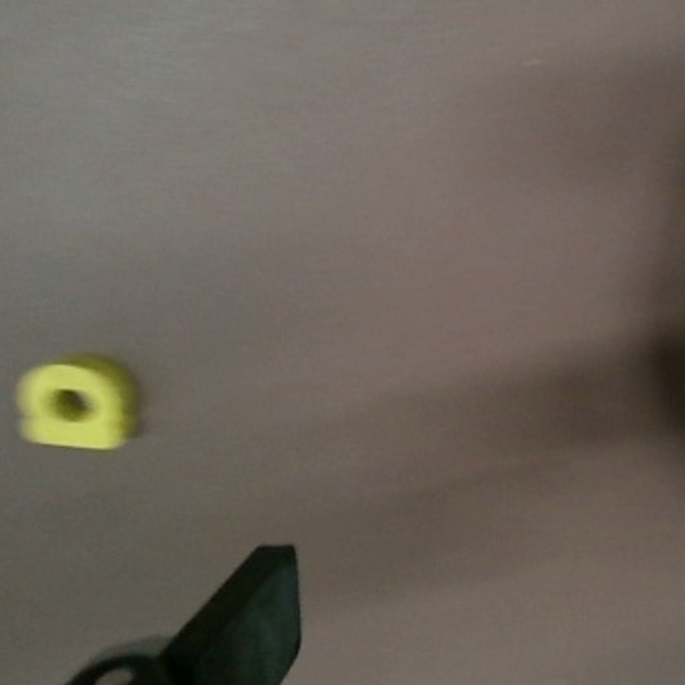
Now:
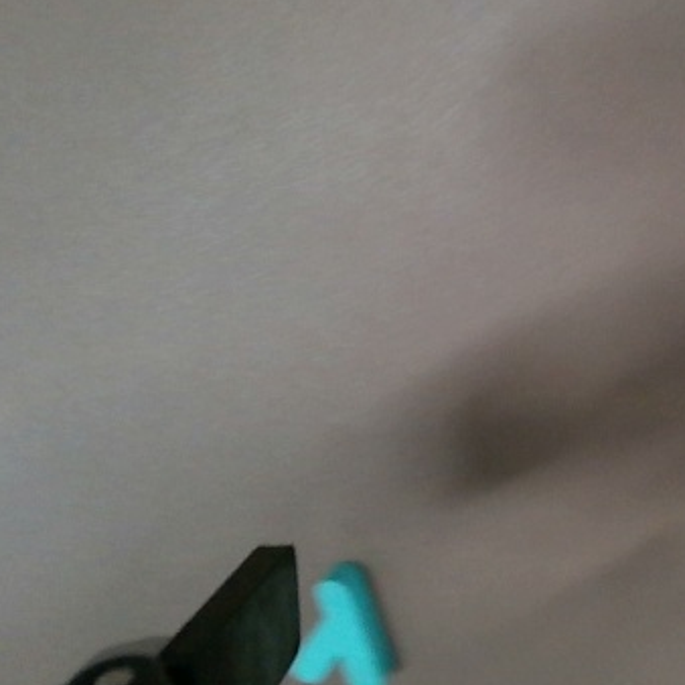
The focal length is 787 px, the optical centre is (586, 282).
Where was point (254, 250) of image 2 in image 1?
out of view
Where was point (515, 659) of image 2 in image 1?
[10, 617]
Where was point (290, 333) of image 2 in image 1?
out of view
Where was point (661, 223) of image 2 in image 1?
[204, 323]
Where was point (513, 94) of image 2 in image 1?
[107, 192]
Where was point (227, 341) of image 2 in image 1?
out of view
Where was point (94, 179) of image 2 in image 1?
out of view
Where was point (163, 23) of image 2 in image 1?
out of view
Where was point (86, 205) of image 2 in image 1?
out of view
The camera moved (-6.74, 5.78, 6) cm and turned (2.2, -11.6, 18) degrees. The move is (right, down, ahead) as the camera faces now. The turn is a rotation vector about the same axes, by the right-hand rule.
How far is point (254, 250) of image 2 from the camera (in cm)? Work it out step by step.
Same point in image 1: out of view, so can't triangulate
Depth by eye ≈ 17.9 cm
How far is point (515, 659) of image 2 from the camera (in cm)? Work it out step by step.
Same point in image 1: (10, 617)
Lens distortion: too large to triangulate
Depth by eye ≈ 20.2 cm
